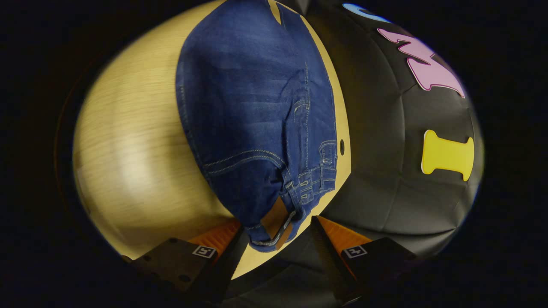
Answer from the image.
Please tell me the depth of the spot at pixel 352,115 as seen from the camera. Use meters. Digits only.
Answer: 0.426
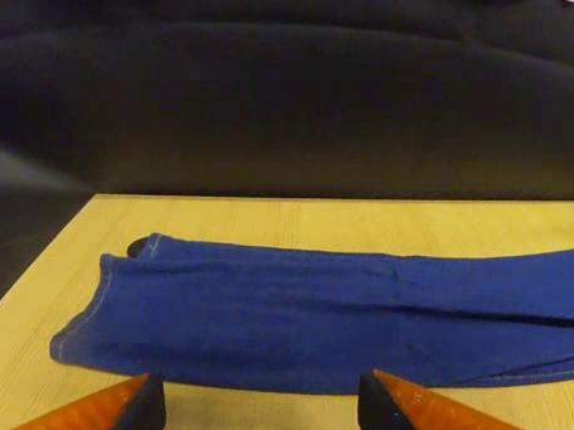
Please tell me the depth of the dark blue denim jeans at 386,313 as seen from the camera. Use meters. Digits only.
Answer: 0.371
